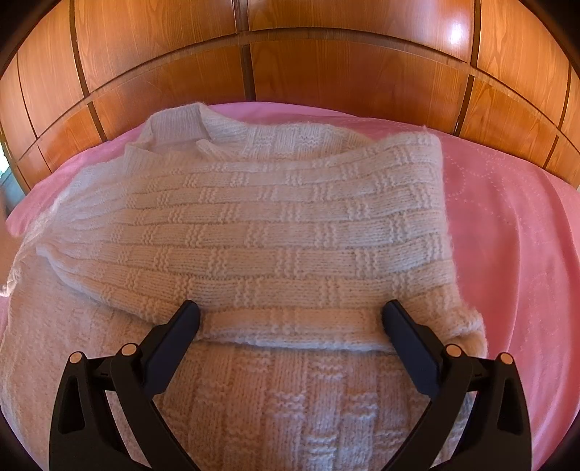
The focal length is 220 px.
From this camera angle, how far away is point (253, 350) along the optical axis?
9.0 cm

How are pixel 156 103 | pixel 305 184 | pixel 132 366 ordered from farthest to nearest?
pixel 156 103 → pixel 305 184 → pixel 132 366

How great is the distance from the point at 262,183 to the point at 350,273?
0.079 metres

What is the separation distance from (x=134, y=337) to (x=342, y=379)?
4.20 inches

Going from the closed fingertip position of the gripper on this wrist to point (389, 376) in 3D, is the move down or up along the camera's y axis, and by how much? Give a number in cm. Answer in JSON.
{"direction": "down", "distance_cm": 2.3}

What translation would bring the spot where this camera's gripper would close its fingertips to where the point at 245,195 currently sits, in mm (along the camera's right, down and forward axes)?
(-28, -65, 6)

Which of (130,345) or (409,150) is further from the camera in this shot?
(409,150)

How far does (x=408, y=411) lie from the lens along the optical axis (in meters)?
0.066

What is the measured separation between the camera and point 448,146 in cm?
21.4

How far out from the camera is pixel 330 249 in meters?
0.113

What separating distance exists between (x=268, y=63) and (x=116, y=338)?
14.43 inches

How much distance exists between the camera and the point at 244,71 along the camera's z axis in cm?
26.5

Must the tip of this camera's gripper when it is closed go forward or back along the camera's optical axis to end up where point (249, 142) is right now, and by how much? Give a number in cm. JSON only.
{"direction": "forward", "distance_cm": 3.9}

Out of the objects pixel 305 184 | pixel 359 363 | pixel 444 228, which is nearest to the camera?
pixel 359 363

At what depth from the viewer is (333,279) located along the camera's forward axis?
105 mm

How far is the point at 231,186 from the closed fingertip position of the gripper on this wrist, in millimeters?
84

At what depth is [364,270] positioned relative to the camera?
10.7 cm

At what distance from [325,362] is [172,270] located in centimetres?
9.1

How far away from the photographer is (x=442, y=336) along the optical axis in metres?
0.080

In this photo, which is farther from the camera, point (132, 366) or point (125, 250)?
point (125, 250)

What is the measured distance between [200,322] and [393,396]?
97 mm

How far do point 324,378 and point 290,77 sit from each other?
36.2 cm

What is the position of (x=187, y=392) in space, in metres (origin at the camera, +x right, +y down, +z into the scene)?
(-0.045, 0.067, 0.076)

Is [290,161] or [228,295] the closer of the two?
[228,295]

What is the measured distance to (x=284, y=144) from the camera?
0.529ft

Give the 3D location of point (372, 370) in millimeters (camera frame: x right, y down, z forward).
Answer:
(37, 57, 82)

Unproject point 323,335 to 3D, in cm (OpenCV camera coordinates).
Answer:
(1.5, 4.0, 8.9)
